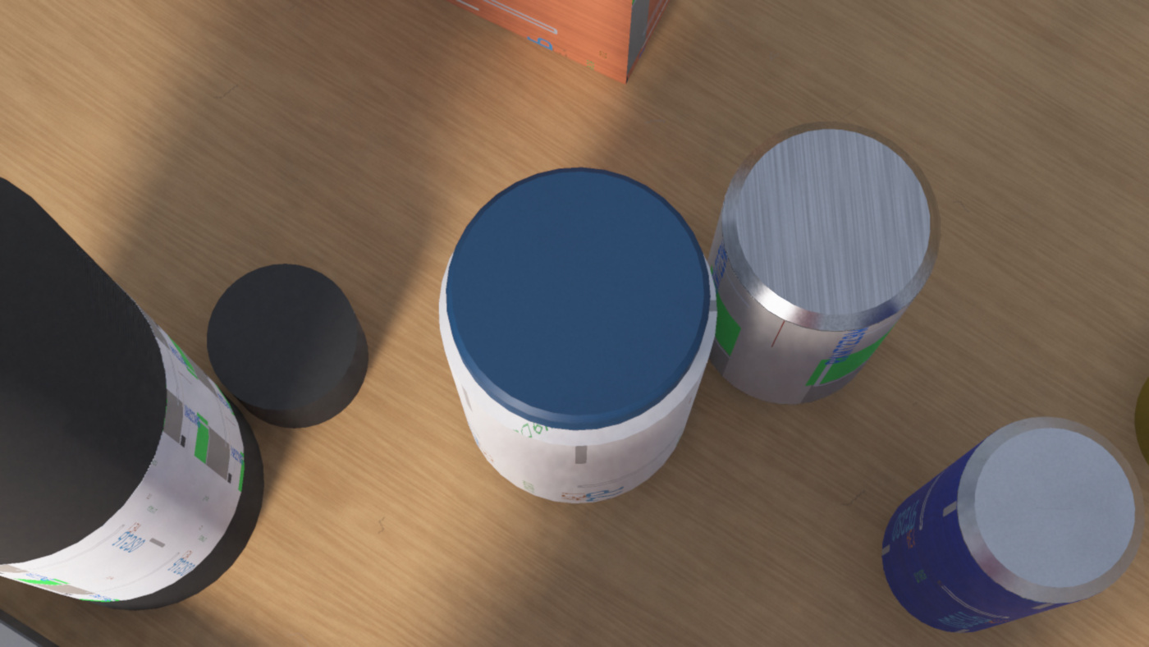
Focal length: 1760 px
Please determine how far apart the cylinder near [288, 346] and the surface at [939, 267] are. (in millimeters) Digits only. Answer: 239
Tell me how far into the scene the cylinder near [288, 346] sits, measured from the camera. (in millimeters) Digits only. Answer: 605
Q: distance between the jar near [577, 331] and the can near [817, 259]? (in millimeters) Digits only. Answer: 81
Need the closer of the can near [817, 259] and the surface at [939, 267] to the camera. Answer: can near [817, 259]
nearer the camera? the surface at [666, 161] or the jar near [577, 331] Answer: jar near [577, 331]
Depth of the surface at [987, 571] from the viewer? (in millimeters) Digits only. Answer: 492
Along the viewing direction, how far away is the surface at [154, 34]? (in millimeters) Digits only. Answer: 670
